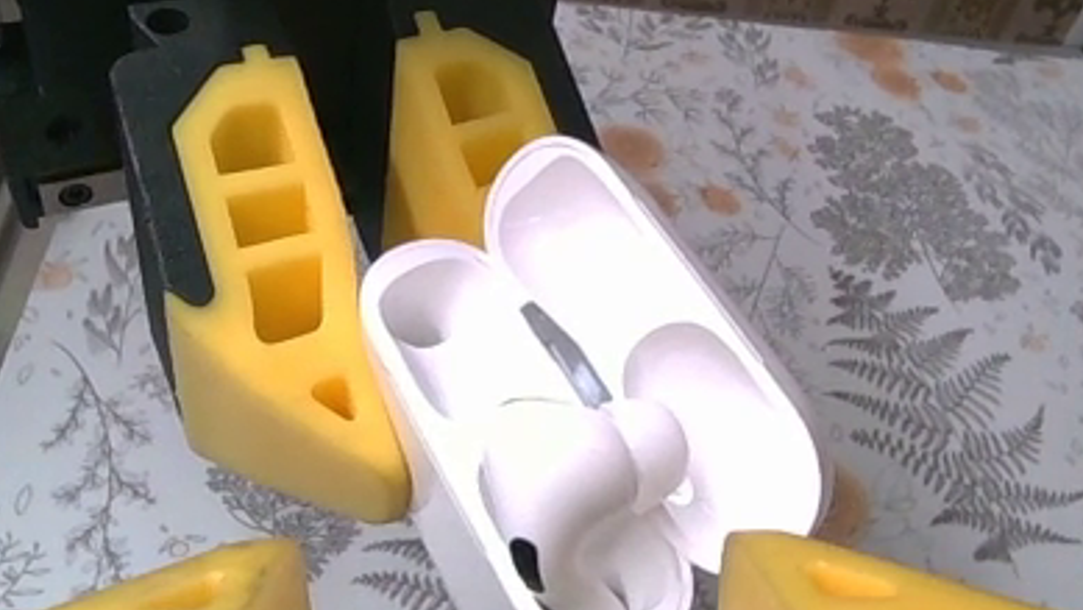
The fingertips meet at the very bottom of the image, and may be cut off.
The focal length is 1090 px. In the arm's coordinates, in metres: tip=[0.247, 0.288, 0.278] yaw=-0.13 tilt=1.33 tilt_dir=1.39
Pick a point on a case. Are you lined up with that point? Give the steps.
Case: pixel (691, 424)
Going straight down, the gripper lands: below the picture
Gap right in the picture ≈ 0.025 m
Gap up in the picture ≈ 0.028 m
Picture right, in the arm's axes = (cos(yaw), sin(yaw)) = (cos(-0.13), sin(-0.13)) = (0.992, -0.130)
Picture up, in the arm's axes = (-sin(yaw), cos(yaw)) = (0.130, 0.992)
Move = gap right × picture right + gap up × picture up = 0.025 × (0.992, -0.130) + 0.028 × (0.130, 0.992) = (0.028, 0.025) m
New position = tip + move = (0.247, 0.288) + (0.028, 0.025) = (0.275, 0.313) m
Distance to move = √(0.028² + 0.025²) = 0.038 m
Lined up (within 0.02 m)? 0.038 ≥ 0.02, so no
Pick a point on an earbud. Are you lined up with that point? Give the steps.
Earbud: pixel (580, 486)
Going straight down, the gripper lands: below the picture
Gap right in the picture ≈ 0.009 m
Gap up in the picture ≈ 0.016 m
Picture right, in the arm's axes = (cos(yaw), sin(yaw)) = (cos(-0.13), sin(-0.13)) = (0.992, -0.130)
Picture up, in the arm's axes = (-sin(yaw), cos(yaw)) = (0.130, 0.992)
Move = gap right × picture right + gap up × picture up = 0.009 × (0.992, -0.130) + 0.016 × (0.130, 0.992) = (0.011, 0.015) m
New position = tip + move = (0.247, 0.288) + (0.011, 0.015) = (0.258, 0.303) m
Distance to move = √(0.011² + 0.015²) = 0.019 m
Lined up (within 0.02 m)? 0.019 < 0.02, so yes
